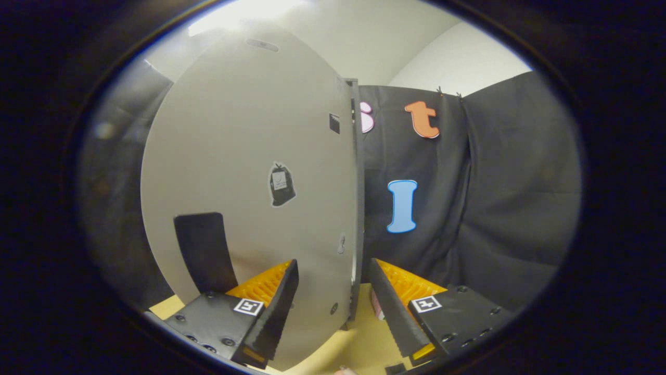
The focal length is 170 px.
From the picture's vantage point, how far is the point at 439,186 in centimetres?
76.8

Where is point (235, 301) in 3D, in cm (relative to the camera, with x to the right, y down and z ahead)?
(-5.6, 6.8, 6.3)

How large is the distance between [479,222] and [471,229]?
7.9cm

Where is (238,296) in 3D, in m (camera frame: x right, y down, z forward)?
(-0.064, 0.075, 0.076)

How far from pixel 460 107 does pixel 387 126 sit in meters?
0.550

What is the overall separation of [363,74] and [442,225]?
2242 millimetres

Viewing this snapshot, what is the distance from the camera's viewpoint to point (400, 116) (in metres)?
0.776

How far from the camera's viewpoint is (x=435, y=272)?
2.765 feet

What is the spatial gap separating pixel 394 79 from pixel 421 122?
159.8 cm

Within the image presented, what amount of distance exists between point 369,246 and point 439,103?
40.34 inches

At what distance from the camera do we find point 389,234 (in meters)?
0.818

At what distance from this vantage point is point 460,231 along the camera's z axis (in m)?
0.778

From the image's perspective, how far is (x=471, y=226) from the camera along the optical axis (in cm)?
71.6

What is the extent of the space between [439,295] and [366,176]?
77.1 cm

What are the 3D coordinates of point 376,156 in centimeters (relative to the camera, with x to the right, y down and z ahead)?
(19.2, -21.2, 80.4)

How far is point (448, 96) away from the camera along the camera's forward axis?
71.8cm

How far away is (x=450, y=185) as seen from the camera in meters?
0.746

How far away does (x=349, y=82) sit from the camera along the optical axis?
349mm
